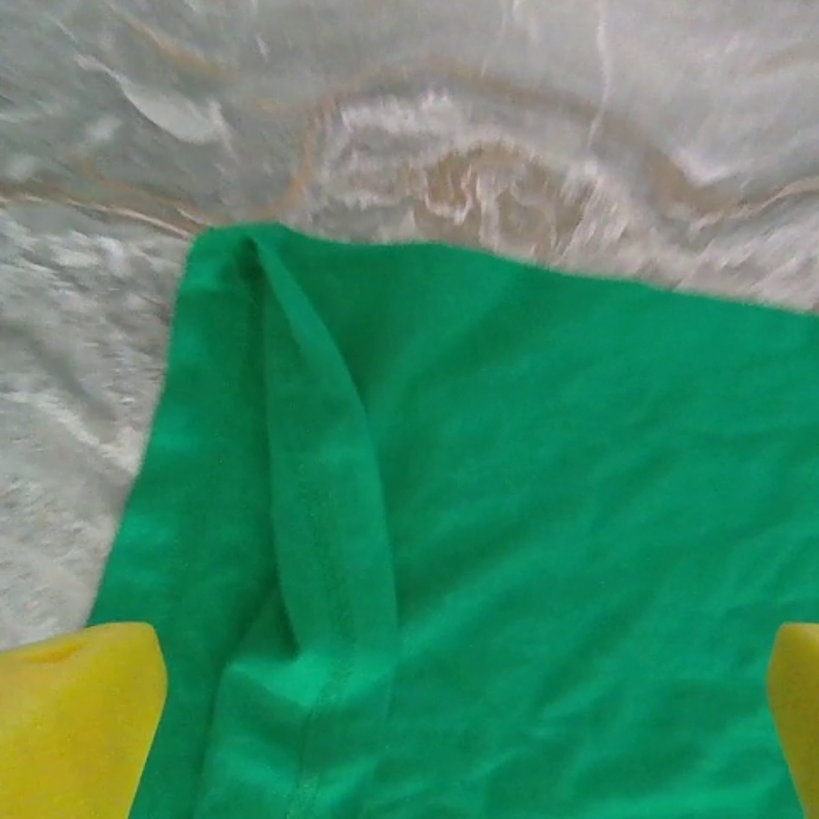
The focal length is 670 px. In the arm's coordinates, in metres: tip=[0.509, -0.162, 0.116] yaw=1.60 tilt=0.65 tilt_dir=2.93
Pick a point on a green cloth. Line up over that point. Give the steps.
Green cloth: pixel (478, 524)
Spot straight below the gripper: (405, 600)
Error right in the picture ~ 0.020 m
Error up in the picture ~ 0.020 m
Picture right, in the arm's axes = (cos(yaw), sin(yaw)) = (cos(1.60), sin(1.60)) = (-0.029, 1.000)
Picture up, in the arm's axes = (-sin(yaw), cos(yaw)) = (-1.000, -0.029)
Move = error right * picture right + error up * picture up = 0.020 * (-0.029, 1.000) + 0.020 * (-1.000, -0.029) = (-0.021, 0.019) m
Target = tip + move = (0.509, -0.162) + (-0.021, 0.019) = (0.488, -0.143) m
Length of the move = sqrt((-0.021)**2 + 0.019**2) = 0.028 m
Lined up before moving (within 0.02 m)? 0.028 >= 0.02, so no
